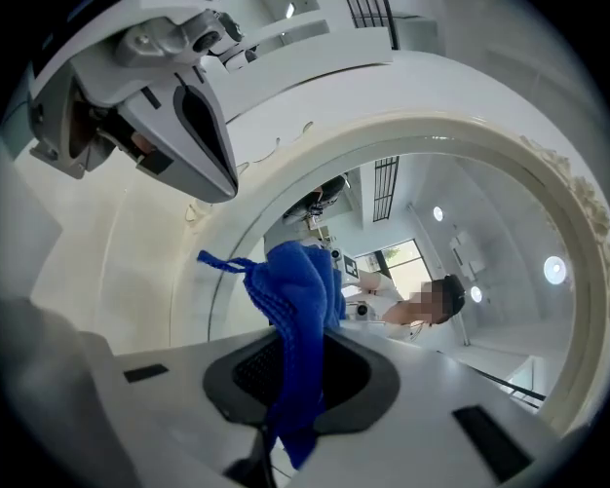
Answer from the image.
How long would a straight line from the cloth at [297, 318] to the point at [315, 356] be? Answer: Approximately 2.5 cm.
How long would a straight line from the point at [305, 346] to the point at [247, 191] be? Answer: Approximately 19.2 cm.
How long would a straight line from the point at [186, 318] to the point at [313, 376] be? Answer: Approximately 18.7 cm.
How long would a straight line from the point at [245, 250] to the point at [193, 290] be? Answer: Approximately 9.3 cm.
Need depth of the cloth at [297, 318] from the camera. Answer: Roughly 8.4 cm.
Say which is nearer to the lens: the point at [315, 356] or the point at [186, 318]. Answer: That would be the point at [315, 356].
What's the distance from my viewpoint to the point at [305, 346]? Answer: It's 7.5 cm away.
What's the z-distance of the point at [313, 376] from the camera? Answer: 6.6 cm or so.
